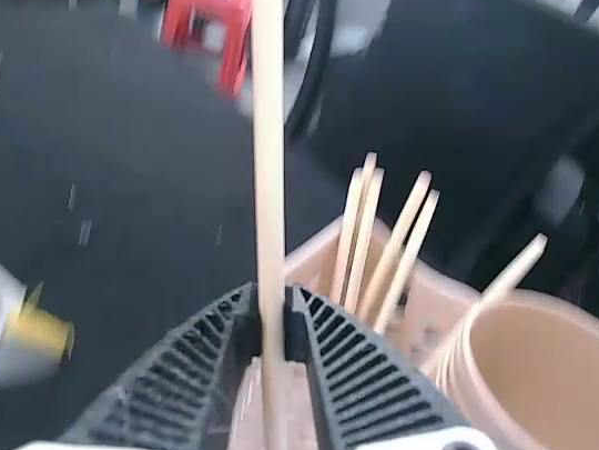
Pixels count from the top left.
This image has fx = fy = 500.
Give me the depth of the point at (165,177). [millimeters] 462 mm from the camera.
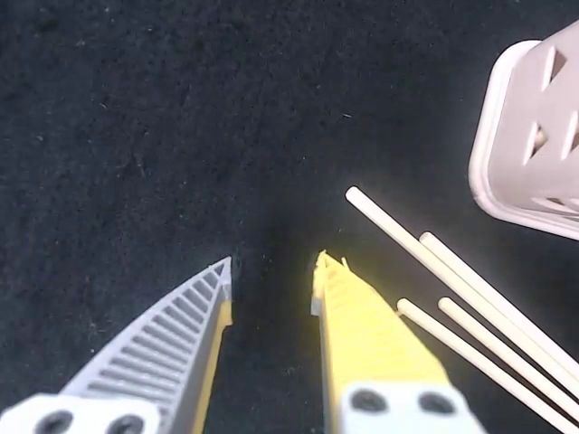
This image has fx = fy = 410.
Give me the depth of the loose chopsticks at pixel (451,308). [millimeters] 158 mm from the camera.
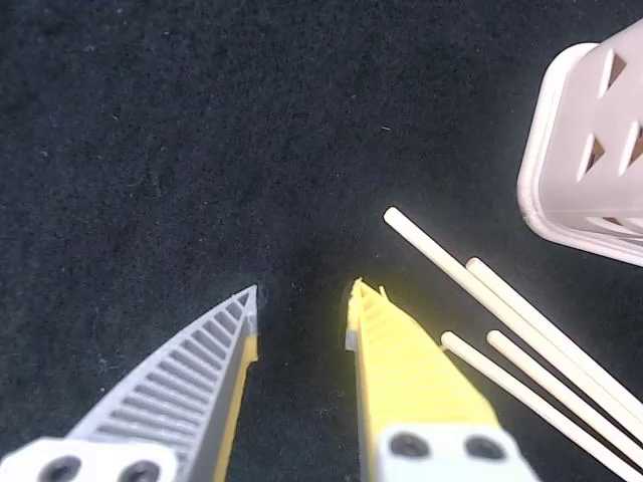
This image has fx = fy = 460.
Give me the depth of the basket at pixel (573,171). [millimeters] 139 mm from the camera.
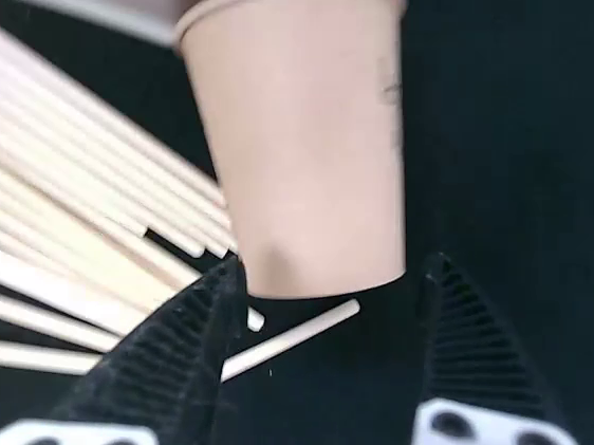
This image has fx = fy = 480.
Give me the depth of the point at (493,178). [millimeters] 215 mm from the camera.
